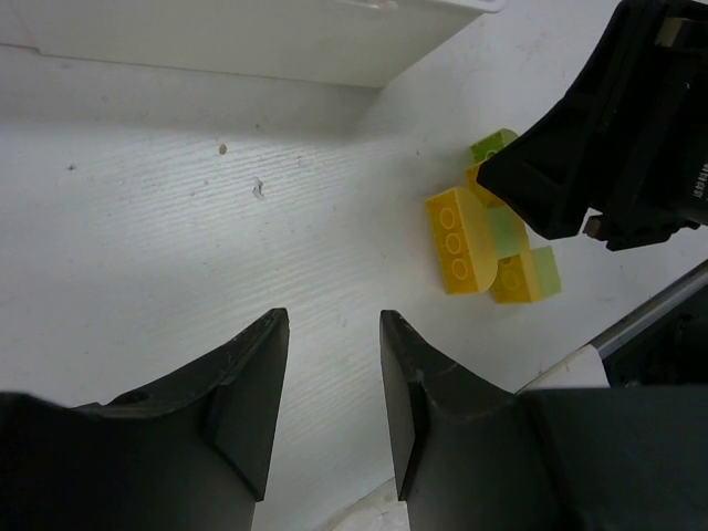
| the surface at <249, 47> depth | 20.5 centimeters |
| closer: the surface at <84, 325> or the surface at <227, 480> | the surface at <227, 480> |
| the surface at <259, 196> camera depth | 23.3 centimeters |
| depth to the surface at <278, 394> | 13.7 centimeters |
